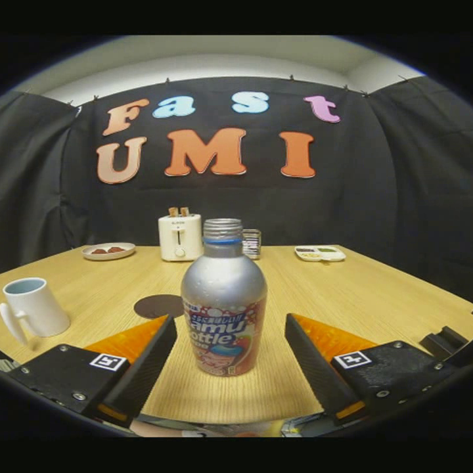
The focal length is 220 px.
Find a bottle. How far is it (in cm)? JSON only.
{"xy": [224, 299], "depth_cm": 15.1}
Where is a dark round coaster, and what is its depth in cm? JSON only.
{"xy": [157, 305], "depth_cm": 37.0}
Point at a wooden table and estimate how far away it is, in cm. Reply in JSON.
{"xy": [376, 295], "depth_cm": 35.5}
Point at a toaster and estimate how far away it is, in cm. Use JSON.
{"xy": [180, 236], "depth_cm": 61.0}
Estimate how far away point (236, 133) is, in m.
0.80
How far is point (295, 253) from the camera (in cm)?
73.5
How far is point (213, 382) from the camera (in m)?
0.19
